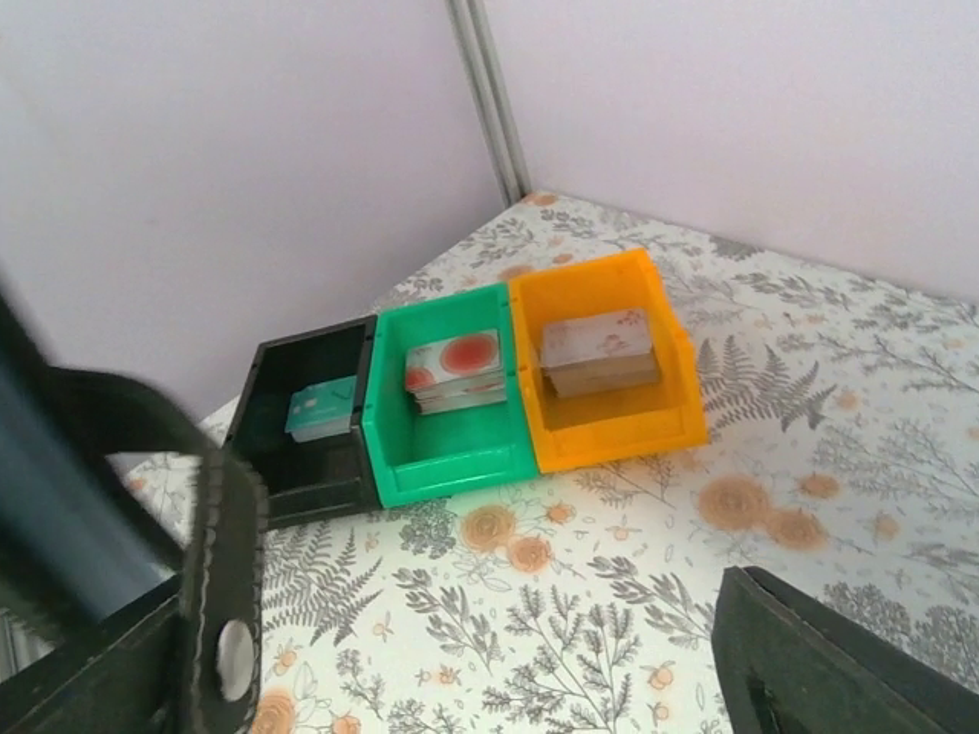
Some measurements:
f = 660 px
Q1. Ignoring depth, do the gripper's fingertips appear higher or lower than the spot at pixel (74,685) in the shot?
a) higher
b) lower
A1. a

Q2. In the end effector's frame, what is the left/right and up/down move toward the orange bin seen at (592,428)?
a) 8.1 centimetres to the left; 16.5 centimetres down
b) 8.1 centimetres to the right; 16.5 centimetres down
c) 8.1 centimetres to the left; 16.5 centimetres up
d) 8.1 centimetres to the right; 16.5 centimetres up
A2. b

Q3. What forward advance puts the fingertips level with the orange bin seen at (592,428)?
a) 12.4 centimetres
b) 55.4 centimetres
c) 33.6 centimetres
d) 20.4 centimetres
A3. c

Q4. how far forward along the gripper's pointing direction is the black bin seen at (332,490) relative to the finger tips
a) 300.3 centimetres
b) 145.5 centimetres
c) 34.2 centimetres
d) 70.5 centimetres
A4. c

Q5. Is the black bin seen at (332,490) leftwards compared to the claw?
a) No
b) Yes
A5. b

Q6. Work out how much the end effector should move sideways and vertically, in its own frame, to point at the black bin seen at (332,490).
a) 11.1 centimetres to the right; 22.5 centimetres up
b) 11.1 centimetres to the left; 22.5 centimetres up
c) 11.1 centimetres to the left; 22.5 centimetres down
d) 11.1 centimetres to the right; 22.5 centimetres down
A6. c

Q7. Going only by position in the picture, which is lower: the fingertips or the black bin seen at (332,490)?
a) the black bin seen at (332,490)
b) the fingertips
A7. b

